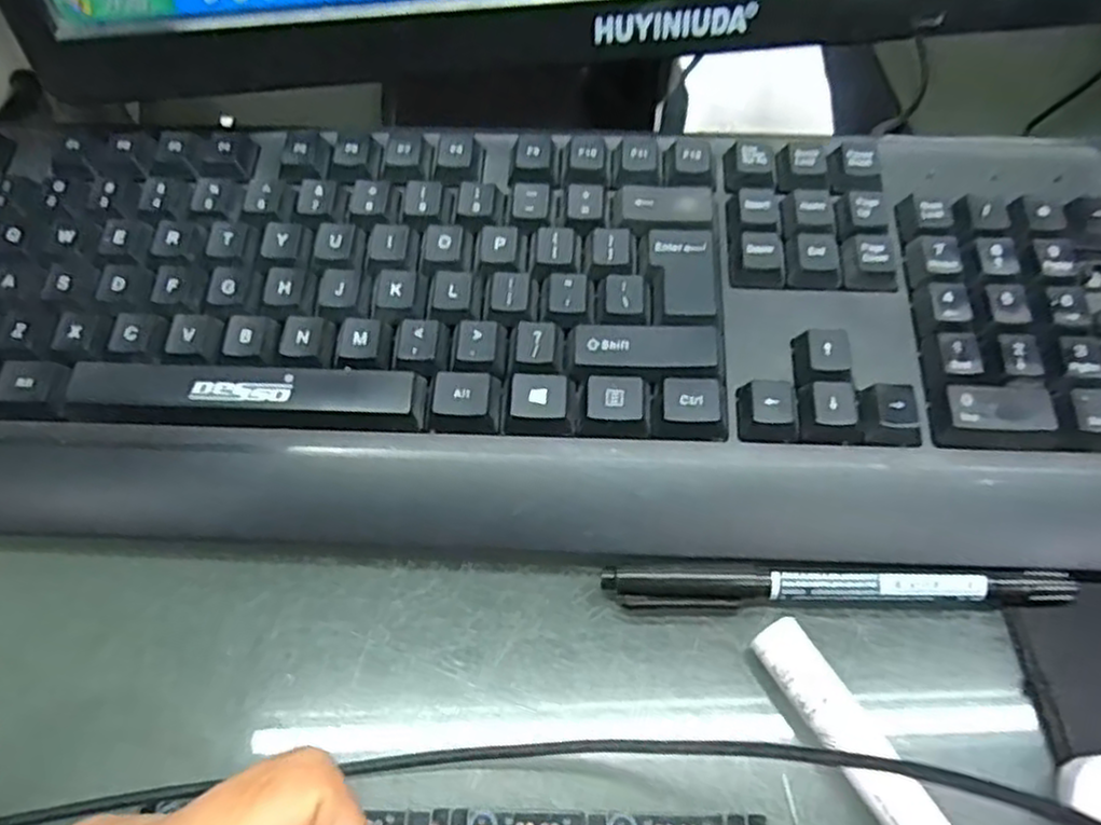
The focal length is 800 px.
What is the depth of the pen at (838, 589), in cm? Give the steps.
Opposite edges: (601, 589), (1078, 589)
Real size across the line of sight ~ 14.6 cm
Size in the image = 1078 - 601 = 477 px
Depth = focal length * real size / size in the image = 800 * 14.6 / 477 = 24.5 cm
